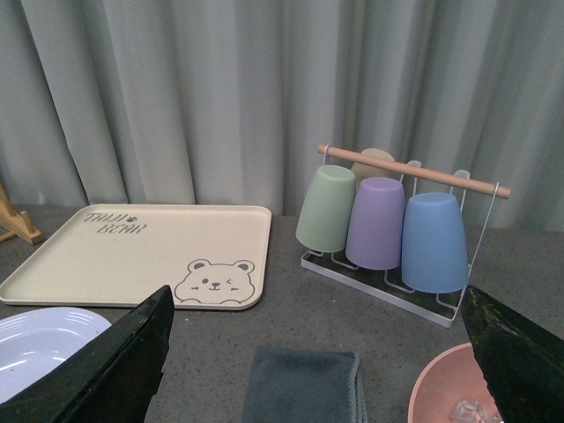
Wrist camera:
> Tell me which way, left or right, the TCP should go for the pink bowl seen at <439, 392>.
right
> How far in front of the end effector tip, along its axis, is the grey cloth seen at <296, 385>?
5.9in
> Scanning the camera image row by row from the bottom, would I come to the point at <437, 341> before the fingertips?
yes
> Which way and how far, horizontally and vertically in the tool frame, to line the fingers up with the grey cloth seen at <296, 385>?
right 0.3in and down 10.5in
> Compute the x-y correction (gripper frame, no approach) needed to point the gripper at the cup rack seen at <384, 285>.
right 5.3in and down 10.3in
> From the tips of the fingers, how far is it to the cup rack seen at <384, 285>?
16.5in
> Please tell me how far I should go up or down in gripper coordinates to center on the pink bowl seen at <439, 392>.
down 8.3in
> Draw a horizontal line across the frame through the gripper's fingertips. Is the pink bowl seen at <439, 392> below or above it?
below
